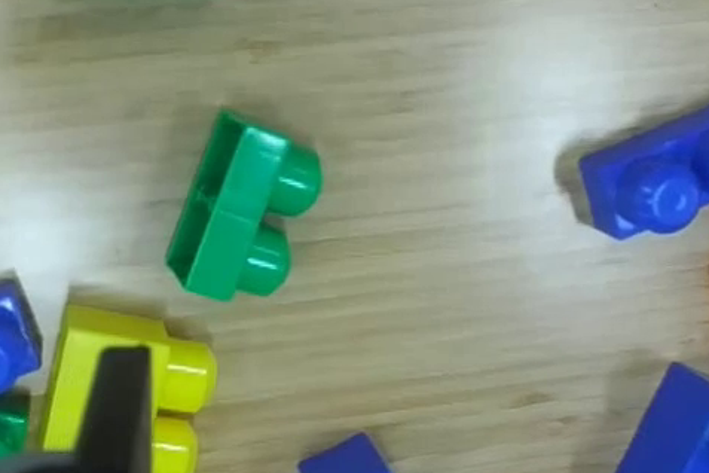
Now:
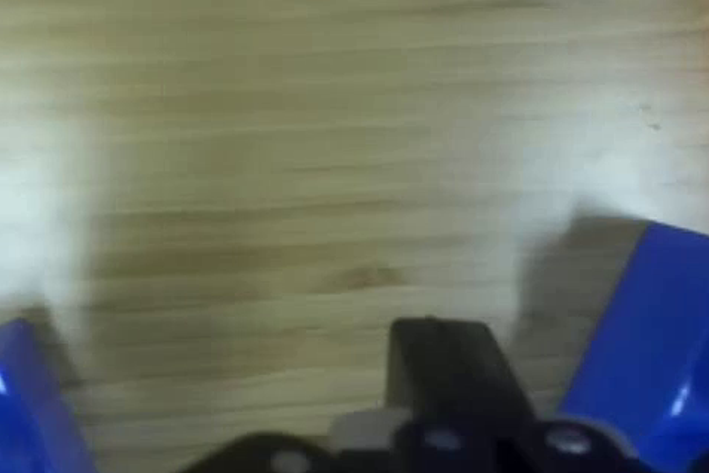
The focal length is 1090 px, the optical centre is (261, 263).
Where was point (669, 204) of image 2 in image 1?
[683, 351]
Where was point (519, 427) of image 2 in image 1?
on the gripper
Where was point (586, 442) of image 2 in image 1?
on the gripper
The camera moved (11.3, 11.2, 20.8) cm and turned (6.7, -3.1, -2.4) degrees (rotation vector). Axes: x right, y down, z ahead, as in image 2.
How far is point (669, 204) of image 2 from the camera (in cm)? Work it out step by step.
Match in image 1: (683, 351)
Lens distortion: small
Without the rotation = (683, 351) rotated by (-6.7, 3.1, 2.4) degrees = (754, 504)
Shift in y = 504 − 204 = 300 px
Pixels from centre = 504 − 263 = 241 px
Depth = (focal length × move down − pixels from centre × move ahead) ÷ shift = (1090 × 11.2 − 241 × 20.8) ÷ 300 = (12208 − 5012.8) ÷ 300 = 7195.2 ÷ 300 = 24.0 cm
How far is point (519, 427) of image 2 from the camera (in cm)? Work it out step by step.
Match in image 1: it moves with the camera, so can't triangulate
Depth by eye ≈ 13.2 cm
